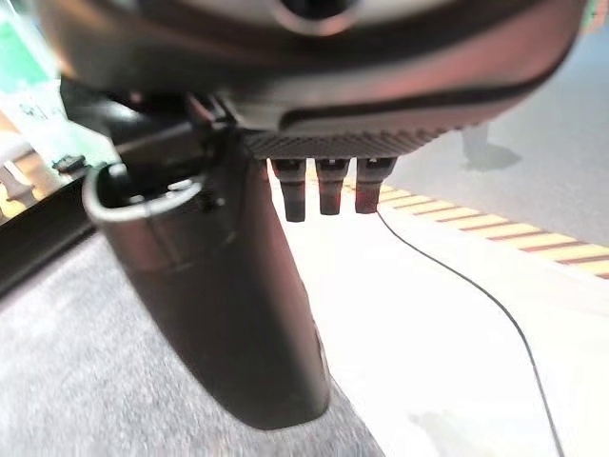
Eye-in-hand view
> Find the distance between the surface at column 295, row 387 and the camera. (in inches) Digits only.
3.2
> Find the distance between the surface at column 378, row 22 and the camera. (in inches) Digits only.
1.6
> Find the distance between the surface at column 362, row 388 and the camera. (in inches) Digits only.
14.6
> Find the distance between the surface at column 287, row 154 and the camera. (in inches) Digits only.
2.9
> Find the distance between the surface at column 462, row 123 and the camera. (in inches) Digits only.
2.2
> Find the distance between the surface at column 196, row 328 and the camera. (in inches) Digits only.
2.5
